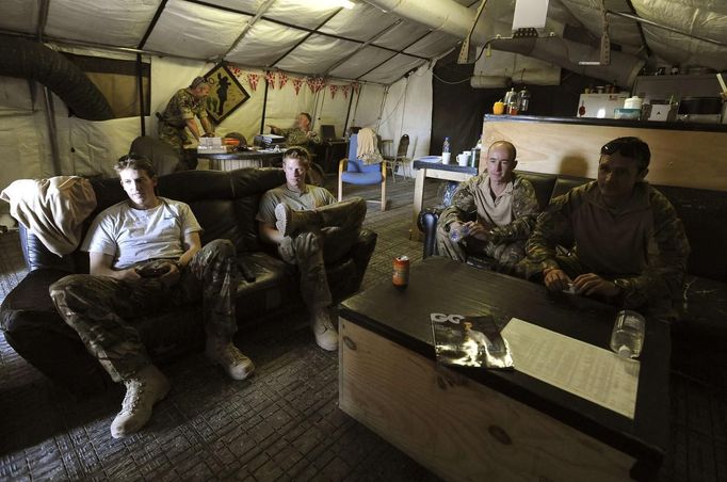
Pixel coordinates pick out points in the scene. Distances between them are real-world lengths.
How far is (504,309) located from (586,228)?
0.75m

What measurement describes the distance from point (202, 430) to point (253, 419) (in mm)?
195

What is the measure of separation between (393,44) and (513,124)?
13.4 feet

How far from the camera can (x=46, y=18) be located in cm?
334

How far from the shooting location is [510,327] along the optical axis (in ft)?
4.19

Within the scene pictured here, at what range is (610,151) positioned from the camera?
160cm

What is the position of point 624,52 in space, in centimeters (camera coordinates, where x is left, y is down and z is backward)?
(-334, -241, -479)

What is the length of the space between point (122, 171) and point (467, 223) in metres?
1.85

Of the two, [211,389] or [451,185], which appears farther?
[451,185]

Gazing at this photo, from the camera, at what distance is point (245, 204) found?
2.39 m

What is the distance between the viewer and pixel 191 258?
1.81 m

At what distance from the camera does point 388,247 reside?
3580mm

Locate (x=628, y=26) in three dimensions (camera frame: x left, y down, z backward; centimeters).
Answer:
(-288, -234, -407)

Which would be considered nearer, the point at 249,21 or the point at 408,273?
the point at 408,273

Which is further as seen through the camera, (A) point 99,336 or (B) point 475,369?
(A) point 99,336

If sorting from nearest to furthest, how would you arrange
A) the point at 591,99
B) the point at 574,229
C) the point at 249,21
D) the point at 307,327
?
the point at 574,229, the point at 307,327, the point at 249,21, the point at 591,99

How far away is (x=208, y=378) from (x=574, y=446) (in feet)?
4.97

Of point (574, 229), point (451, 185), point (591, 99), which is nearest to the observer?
point (574, 229)

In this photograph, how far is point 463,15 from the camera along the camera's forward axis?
202 inches

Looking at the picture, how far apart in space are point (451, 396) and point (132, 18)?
4.48 m

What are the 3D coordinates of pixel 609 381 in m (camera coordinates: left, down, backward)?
(-0.67, 0.38, -1.03)

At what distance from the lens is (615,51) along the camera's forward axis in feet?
15.9

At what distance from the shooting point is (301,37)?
16.5 ft
